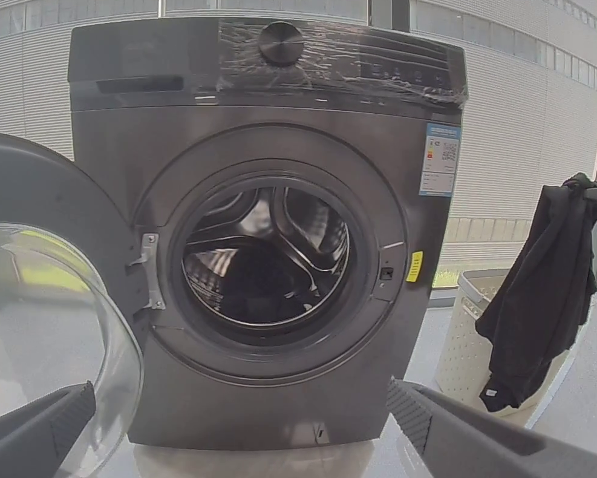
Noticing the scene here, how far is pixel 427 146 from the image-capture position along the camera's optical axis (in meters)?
0.467

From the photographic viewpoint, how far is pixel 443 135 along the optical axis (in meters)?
0.467

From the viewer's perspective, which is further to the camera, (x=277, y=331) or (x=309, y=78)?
(x=277, y=331)

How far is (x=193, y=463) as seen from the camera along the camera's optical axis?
0.590 metres

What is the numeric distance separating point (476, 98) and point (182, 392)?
1.405 m

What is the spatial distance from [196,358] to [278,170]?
35.8cm

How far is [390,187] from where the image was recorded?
480 mm

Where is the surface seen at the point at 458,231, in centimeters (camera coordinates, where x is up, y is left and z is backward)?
(2.9, -70.2, -134.2)

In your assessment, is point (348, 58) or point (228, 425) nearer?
point (348, 58)

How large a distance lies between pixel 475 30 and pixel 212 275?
1299 mm

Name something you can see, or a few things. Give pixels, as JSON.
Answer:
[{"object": "machine", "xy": [271, 238]}]

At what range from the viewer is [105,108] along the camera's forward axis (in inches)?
13.93

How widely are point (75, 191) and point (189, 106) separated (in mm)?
186

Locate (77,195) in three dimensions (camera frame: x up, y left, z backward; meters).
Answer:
(0.047, 0.238, -0.286)

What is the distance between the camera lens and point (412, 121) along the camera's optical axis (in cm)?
44.8

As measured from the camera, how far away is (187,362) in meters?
0.521

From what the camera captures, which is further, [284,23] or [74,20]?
[74,20]

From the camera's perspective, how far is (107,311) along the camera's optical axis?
0.292 metres
